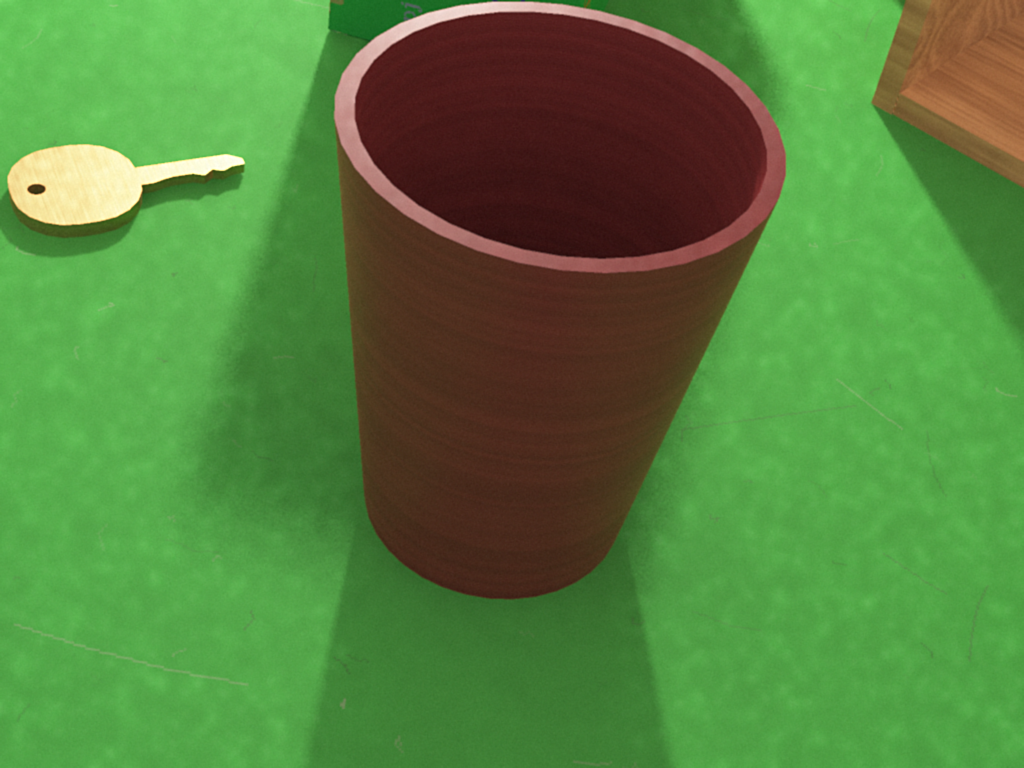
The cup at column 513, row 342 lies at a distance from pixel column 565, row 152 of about 6 cm.
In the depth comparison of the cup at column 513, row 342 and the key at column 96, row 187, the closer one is the cup.
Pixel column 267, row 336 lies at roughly 33 cm from the camera.
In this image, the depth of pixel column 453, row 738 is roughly 27 cm.
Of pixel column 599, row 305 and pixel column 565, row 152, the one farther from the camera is pixel column 565, row 152.
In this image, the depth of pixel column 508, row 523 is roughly 27 cm.
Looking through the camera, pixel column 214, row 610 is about 28 cm away.
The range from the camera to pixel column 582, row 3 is 40 cm.
